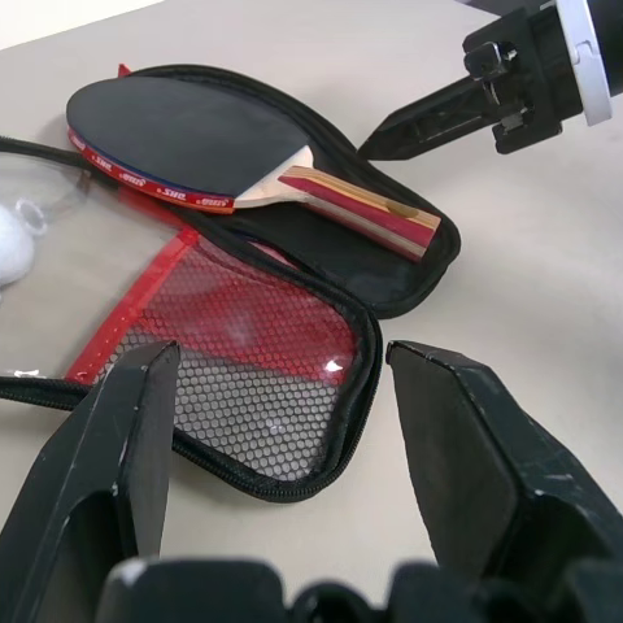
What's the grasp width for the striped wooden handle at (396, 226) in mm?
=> 22 millimetres
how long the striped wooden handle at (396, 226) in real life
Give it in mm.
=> 89 millimetres
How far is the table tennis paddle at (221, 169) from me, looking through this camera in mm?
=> 288 millimetres
